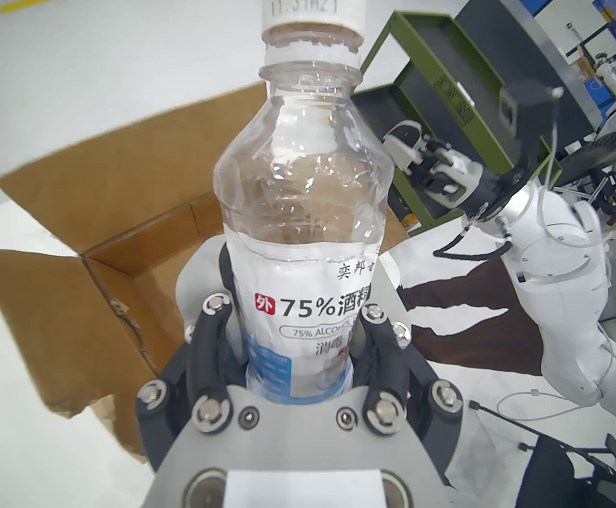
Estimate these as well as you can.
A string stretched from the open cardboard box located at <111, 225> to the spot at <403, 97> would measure 1.317 meters.
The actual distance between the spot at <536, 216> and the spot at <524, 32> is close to 1.075 meters.
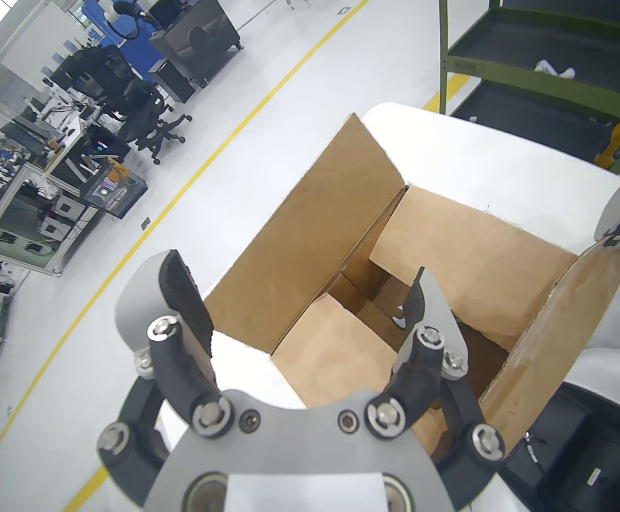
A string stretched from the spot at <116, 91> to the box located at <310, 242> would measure 3.362 meters.
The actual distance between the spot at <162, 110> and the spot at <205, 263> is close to 2.240 meters.
